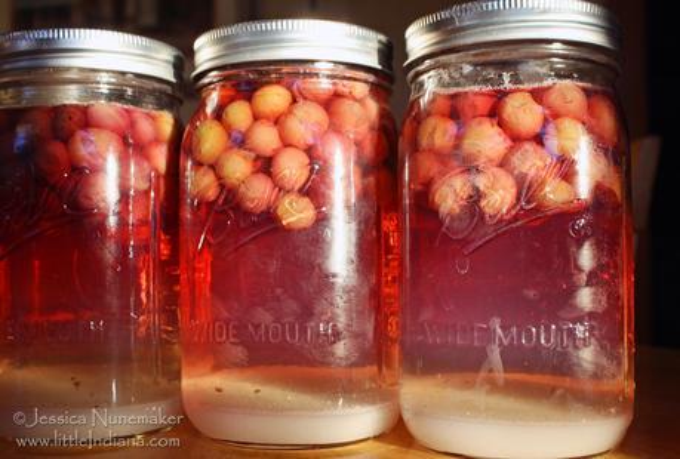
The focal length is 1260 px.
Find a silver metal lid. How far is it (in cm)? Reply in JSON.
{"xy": [292, 45], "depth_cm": 54.8}
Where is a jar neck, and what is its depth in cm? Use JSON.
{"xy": [514, 67], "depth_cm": 52.8}
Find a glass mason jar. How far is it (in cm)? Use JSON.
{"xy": [291, 236], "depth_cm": 54.1}
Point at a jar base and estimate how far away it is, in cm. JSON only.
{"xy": [294, 425], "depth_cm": 53.2}
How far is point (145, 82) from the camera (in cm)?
58.5
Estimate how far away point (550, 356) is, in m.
0.511
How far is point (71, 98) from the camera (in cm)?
56.5
